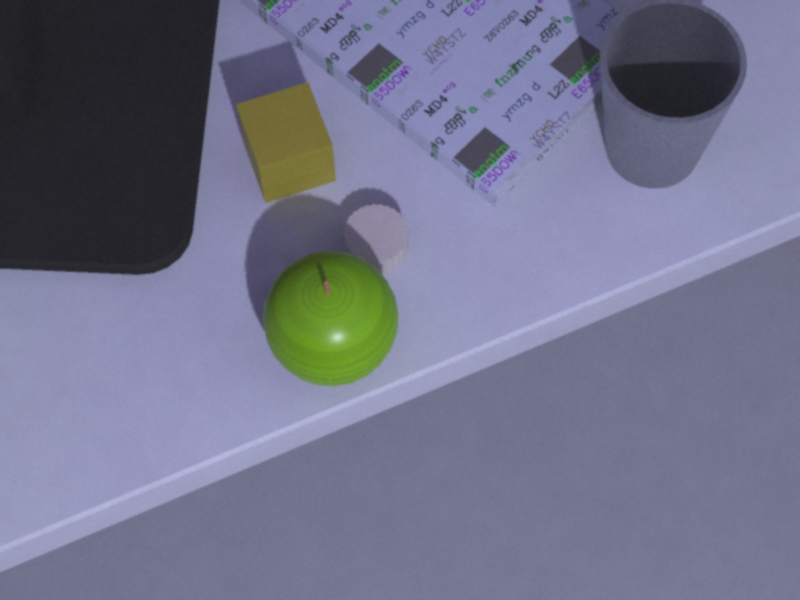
What depth would a depth sensor at the camera report for pixel [477, 570]? Report lengths in centimetres.
151.1 cm.
Distance between the cap at [377, 237] and pixel [289, 344] please
Report lengths in centimetres.
8.8 cm.
Can you tell if the cup at [670, 81] is more than 200 cm away from the camera?
Nope.
What's the distance from my viewpoint to pixel [245, 266]? Report lengths in centimetres.
89.6 cm.
Would the cap at [377, 237] be more than 50 cm from the camera in this shot?
Yep.
Along the viewing direction, how far away is pixel [171, 79]? Report lengths in centimetres.
93.1 cm.
